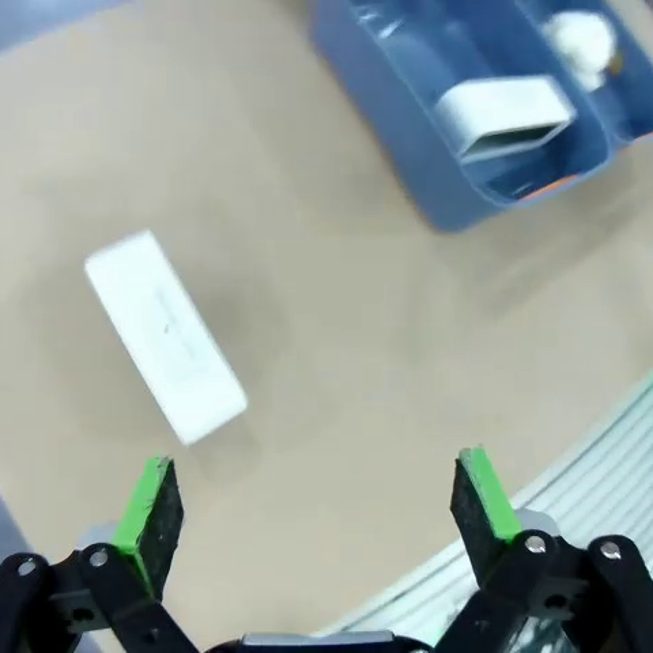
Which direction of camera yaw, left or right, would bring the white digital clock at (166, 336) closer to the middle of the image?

left

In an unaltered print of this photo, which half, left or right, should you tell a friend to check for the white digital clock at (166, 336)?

left

